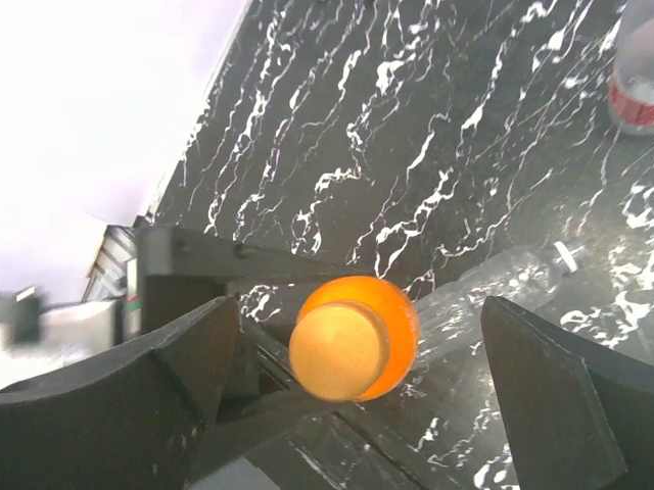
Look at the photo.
Q1. Tell me the distance from the viewpoint to pixel (188, 270). (Unit: centimeters)
A1. 20.0

Q2. hey which is further back, pixel (441, 103) or pixel (100, 287)
A2. pixel (100, 287)

Q3. Looking at this photo, is pixel (606, 223) or pixel (641, 436) farther from where the picture was taken?
A3. pixel (606, 223)

Q4. Depth-wise, pixel (293, 84) or pixel (110, 338): which comes first?
A4. pixel (110, 338)

Q5. Between pixel (110, 338) and pixel (441, 103), how far is it (centimeters)?
A5. 42.1

Q6. Pixel (641, 436) from pixel (293, 84), distance (centimeters)?
A6. 59.4

Q7. dist pixel (100, 287) to pixel (188, 270) (centimeters)?
A7. 63.4

